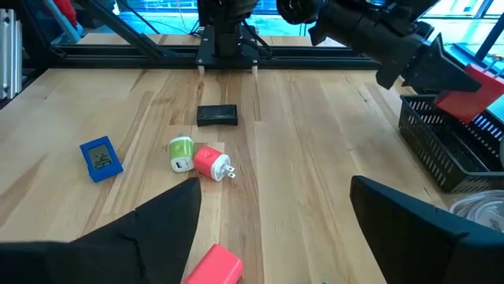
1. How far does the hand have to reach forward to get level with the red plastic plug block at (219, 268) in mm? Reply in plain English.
I'd say 62 mm.
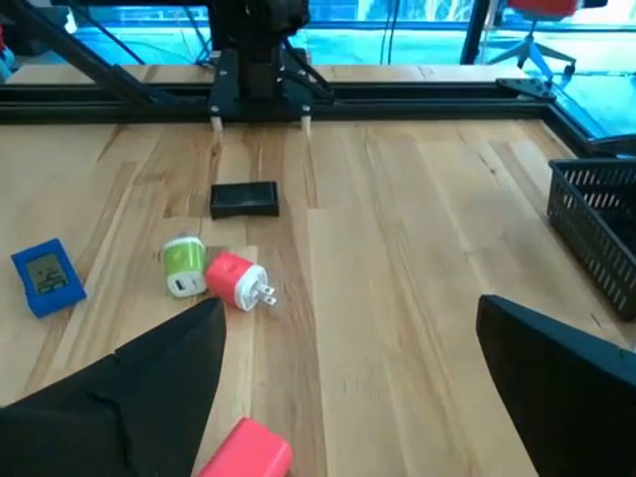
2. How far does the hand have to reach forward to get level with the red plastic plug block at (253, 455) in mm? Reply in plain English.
I'd say 62 mm.
